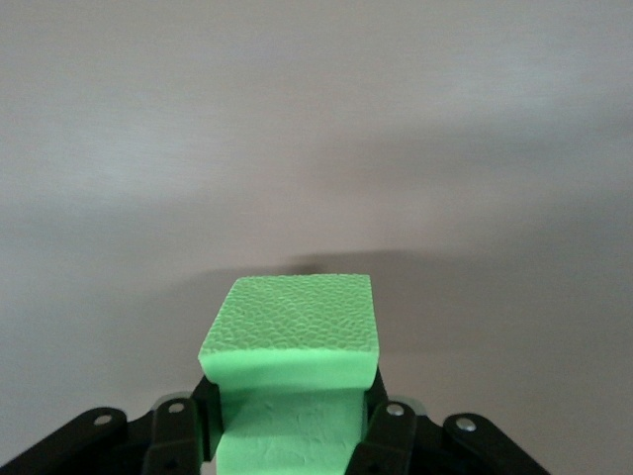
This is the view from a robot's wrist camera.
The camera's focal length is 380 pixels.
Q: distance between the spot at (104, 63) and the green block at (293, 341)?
18 centimeters
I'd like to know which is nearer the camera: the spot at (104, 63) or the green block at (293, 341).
the green block at (293, 341)
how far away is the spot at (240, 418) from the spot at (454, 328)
15 centimeters
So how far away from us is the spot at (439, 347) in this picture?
24 centimeters
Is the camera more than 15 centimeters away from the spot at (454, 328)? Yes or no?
yes
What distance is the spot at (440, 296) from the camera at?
23 centimeters
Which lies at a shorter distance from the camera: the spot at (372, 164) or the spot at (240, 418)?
the spot at (240, 418)
